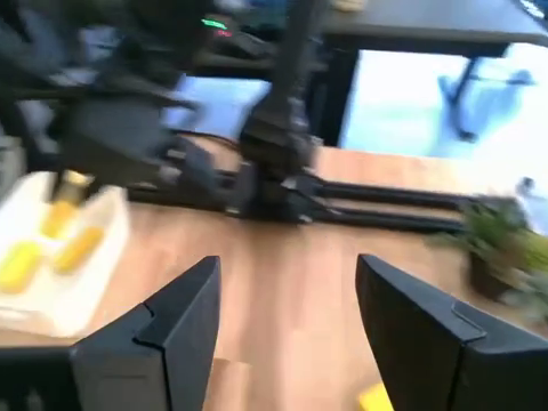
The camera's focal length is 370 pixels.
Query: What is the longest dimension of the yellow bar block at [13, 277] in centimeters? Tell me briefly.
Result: It's 7.5 centimeters long.
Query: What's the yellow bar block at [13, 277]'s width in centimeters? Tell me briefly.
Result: It's about 3.9 centimeters across.
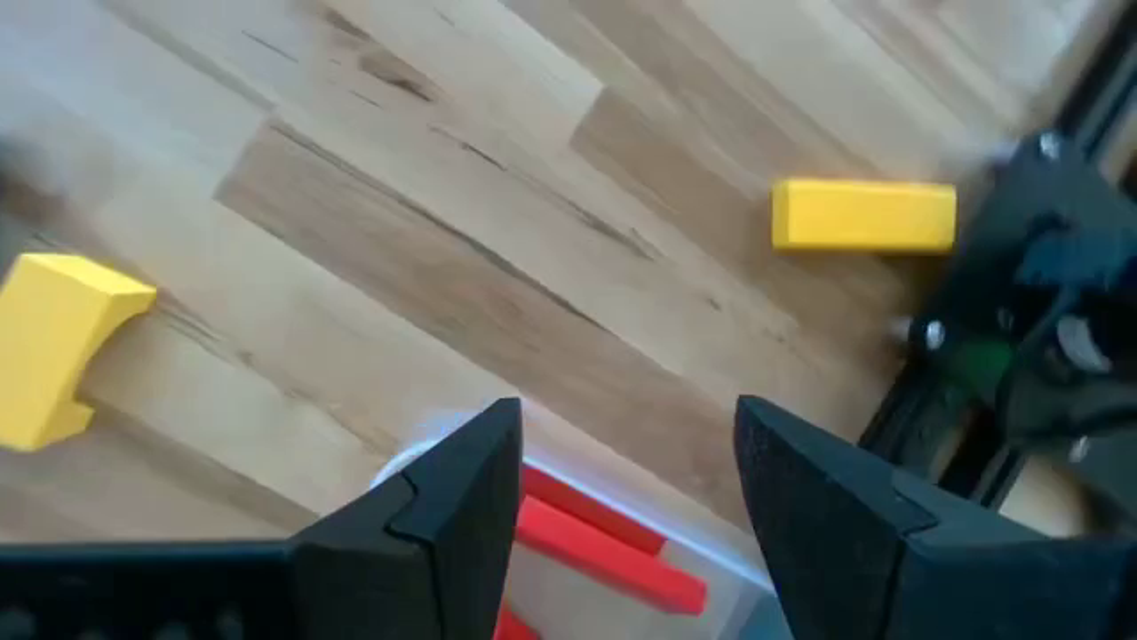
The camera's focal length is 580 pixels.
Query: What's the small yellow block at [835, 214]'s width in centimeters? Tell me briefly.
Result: It's about 3.2 centimeters across.
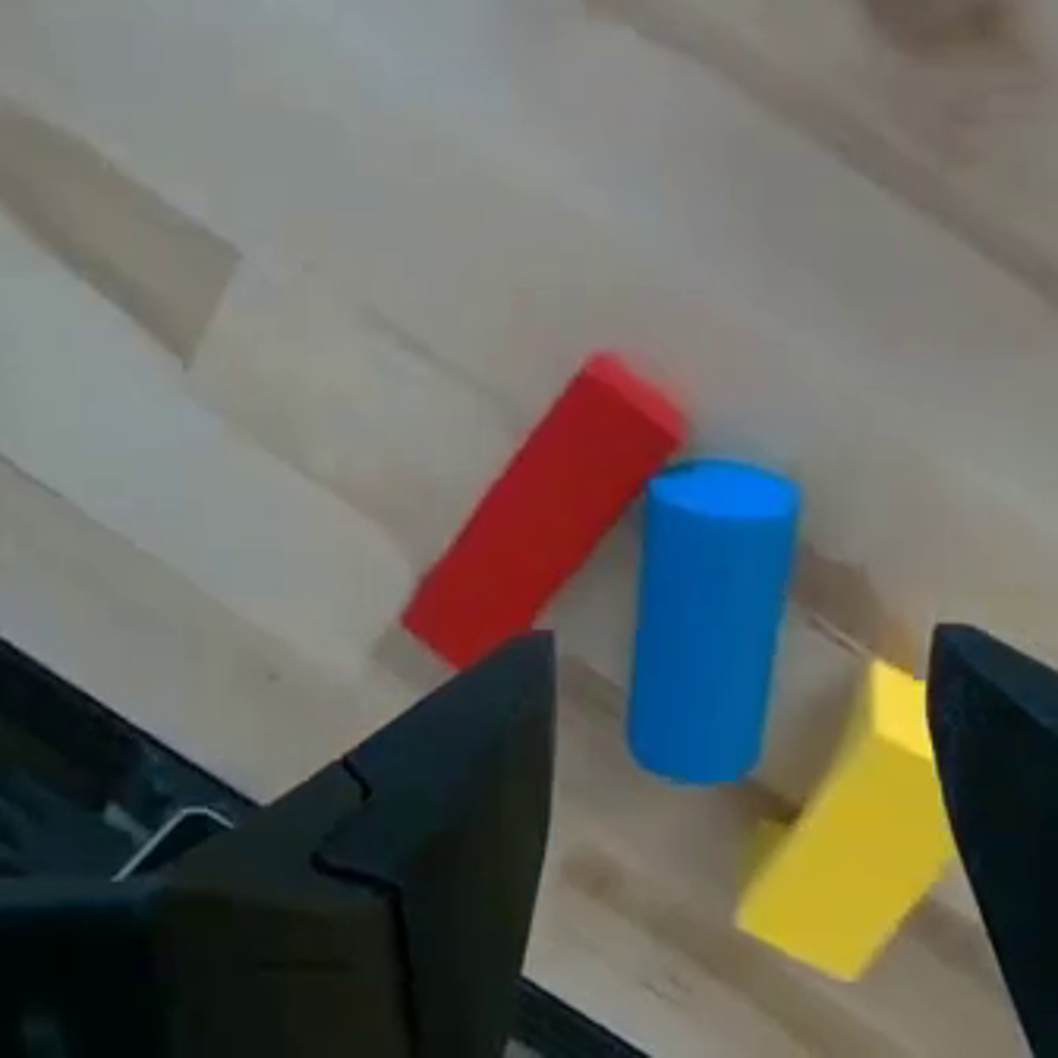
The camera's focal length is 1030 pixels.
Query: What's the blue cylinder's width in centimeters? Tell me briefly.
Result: It's about 2.8 centimeters across.
